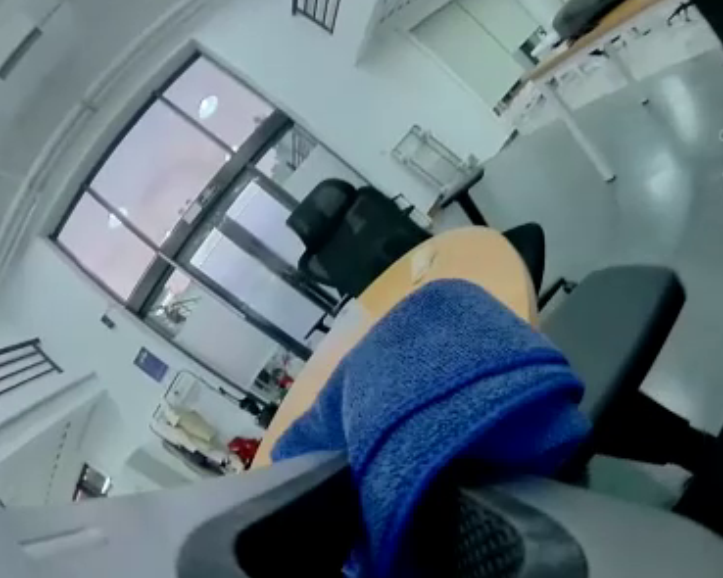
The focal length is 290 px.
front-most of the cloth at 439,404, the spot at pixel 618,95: cloth at 439,404
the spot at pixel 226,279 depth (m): 3.93
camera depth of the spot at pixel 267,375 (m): 4.02
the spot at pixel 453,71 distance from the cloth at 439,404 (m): 5.63
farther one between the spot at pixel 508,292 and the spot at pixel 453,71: spot at pixel 453,71
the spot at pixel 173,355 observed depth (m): 3.57
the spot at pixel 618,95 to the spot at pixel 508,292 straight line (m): 3.08
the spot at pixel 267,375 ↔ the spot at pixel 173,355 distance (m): 1.30
